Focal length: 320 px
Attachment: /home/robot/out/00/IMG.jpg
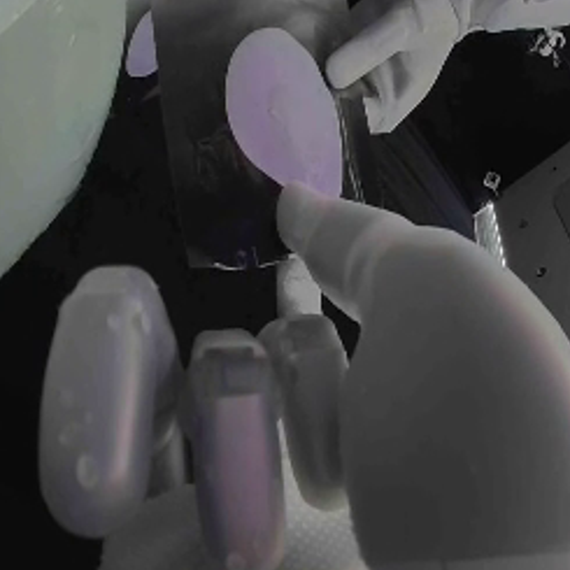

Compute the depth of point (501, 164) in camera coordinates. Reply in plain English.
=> Along the camera's viewing axis, point (501, 164) is 7.1 feet out.
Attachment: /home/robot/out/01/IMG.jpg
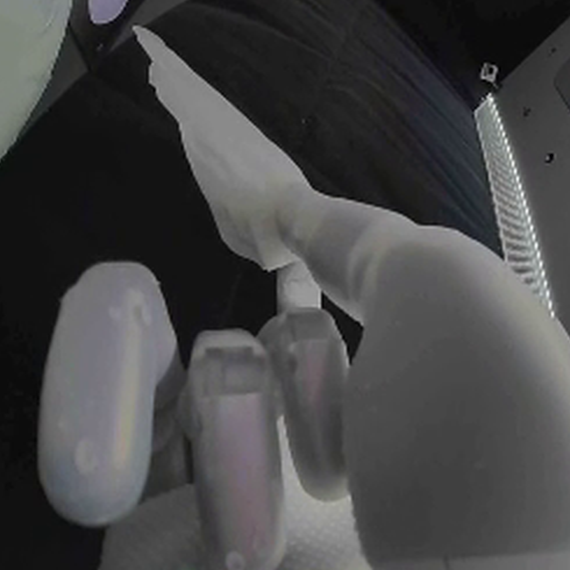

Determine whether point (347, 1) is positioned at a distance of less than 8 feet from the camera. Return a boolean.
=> True
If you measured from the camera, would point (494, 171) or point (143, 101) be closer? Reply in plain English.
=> Of point (143, 101) and point (494, 171), the one nearer the lens is point (143, 101).
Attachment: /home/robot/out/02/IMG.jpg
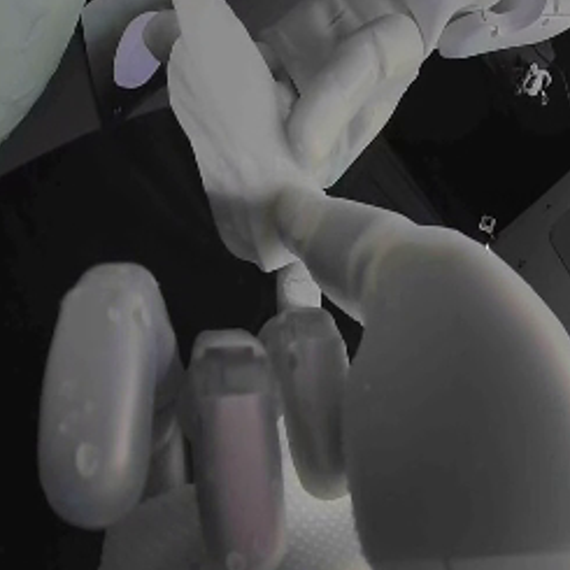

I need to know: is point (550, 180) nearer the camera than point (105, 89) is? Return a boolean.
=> False
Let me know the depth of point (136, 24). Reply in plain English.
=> The picture puts point (136, 24) at a depth of 1.0 feet.
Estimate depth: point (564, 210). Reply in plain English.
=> The distance from the camera to point (564, 210) comes out to 5.6 feet.
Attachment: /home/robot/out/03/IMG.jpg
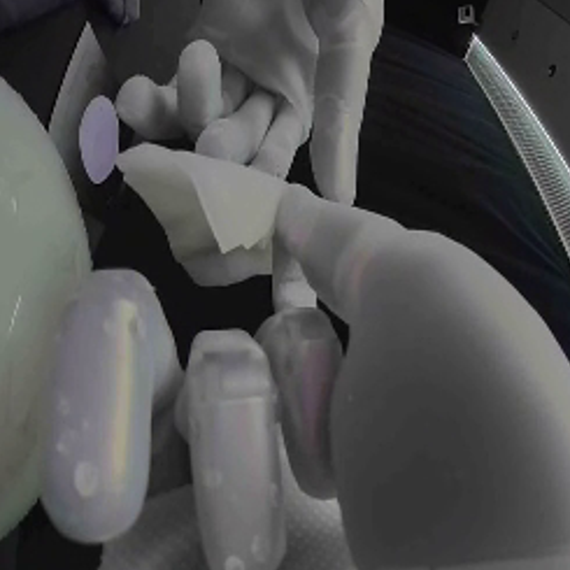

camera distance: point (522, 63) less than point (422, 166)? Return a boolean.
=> False
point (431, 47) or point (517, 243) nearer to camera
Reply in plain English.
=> Depth-wise, of point (431, 47) and point (517, 243), the nearer is point (517, 243).
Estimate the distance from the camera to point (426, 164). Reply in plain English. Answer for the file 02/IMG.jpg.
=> Along the camera's viewing axis, point (426, 164) is 7.7 feet out.
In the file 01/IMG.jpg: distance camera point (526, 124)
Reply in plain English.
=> Seen from the camera, point (526, 124) lies at a depth of 5.3 feet.
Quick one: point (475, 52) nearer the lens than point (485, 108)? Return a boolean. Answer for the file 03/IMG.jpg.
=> False
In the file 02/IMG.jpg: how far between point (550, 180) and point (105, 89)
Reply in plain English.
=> From point (550, 180) to point (105, 89) it is 9.8 feet.
